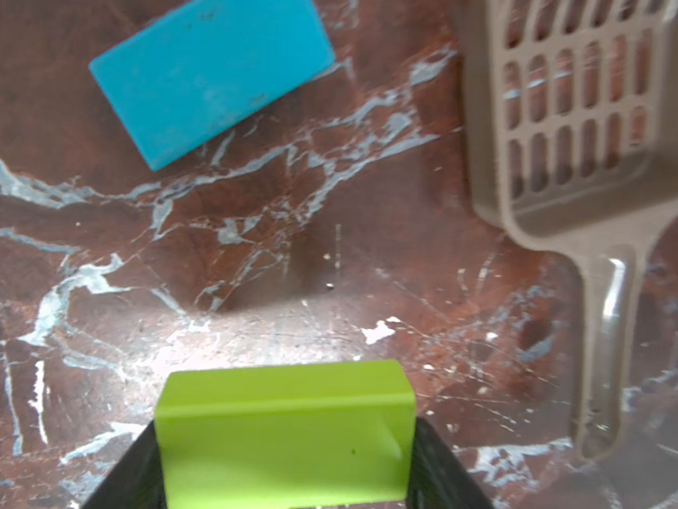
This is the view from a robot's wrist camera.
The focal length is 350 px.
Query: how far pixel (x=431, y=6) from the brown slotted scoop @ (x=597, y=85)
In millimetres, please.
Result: Around 71 mm
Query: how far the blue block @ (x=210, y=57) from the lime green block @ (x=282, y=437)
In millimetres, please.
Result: Around 93 mm
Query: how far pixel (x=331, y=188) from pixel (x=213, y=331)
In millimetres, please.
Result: Around 65 mm
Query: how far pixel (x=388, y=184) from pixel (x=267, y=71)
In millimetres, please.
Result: Around 57 mm
